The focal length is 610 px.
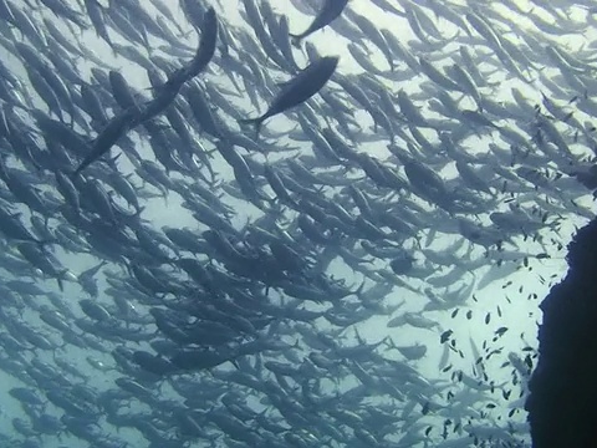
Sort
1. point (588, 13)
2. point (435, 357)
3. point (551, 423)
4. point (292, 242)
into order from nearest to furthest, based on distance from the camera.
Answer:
1. point (551, 423)
2. point (588, 13)
3. point (292, 242)
4. point (435, 357)

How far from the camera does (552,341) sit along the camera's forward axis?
496 cm

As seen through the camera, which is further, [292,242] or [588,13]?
[292,242]

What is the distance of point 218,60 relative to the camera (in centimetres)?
1008

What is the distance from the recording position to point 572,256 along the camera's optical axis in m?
4.90

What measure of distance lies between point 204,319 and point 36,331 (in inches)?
313

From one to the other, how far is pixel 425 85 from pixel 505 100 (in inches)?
68.1

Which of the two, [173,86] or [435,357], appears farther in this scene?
[435,357]

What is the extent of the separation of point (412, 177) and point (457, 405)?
1054cm

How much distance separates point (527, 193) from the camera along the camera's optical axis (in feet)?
36.9

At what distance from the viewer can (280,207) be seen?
40.3ft

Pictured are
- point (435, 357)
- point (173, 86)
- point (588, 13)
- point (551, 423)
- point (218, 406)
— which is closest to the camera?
point (551, 423)

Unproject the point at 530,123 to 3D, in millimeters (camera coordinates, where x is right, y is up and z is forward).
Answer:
(3905, 1686, 10352)

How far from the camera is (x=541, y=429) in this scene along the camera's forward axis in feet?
15.9

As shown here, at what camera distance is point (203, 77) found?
1051cm

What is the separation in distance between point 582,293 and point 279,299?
9582mm

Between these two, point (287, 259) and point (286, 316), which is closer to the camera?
point (287, 259)

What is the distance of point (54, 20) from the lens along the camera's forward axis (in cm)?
1176

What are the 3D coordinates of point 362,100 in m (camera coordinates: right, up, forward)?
(0.90, 1.75, 8.69)

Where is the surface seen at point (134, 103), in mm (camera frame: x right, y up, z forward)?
(-1787, 1311, 6715)

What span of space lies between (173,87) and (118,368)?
13.3m

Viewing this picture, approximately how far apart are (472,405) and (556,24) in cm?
1169

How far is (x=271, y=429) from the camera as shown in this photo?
13.8m
